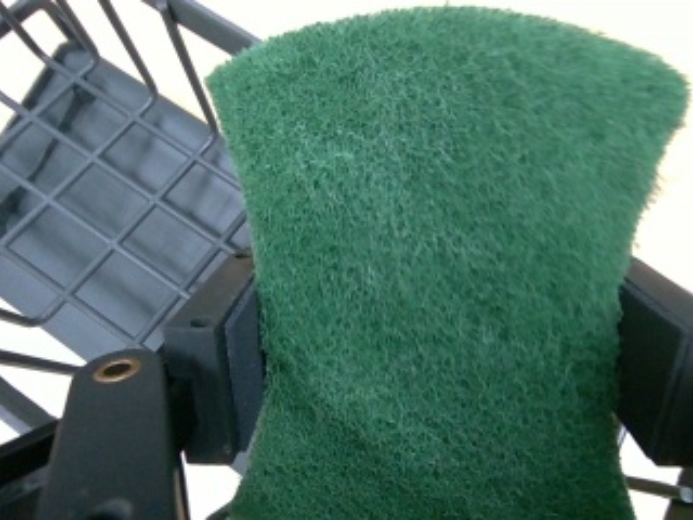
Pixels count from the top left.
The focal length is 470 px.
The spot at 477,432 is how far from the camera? 7.6 cm.
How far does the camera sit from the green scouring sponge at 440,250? 7.7 cm.
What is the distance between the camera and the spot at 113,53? 23.7 cm.
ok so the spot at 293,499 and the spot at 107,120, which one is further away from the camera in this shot The spot at 107,120.
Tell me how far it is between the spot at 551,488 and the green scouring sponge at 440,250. 4.4 cm.
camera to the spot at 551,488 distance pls 7.5 cm.
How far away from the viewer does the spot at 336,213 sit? 8.0 cm.
